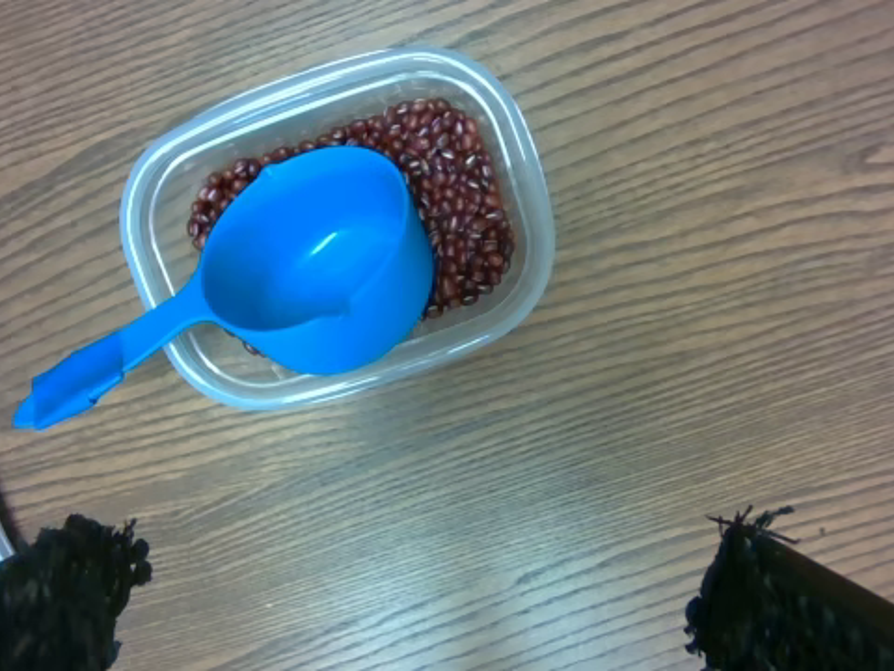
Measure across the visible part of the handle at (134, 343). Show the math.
Actual span: about 8.5 cm
Opposite edges: (14, 424), (202, 299)
Apparent span = sqrt((202 - 14)^2 + (424 - 299)^2) = 226 px
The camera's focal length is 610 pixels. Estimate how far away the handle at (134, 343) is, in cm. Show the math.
Distance from the camera = focal length * actual span / apparent span = 610 * 8.5 / 226 = 22.9 cm
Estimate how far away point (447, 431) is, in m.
0.319
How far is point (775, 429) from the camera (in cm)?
31.5
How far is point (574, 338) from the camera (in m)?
0.309
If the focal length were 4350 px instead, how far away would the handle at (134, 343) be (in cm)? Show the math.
Distance from the camera = focal length * actual span / apparent span = 4350 * 8.5 / 226 = 163.6 cm
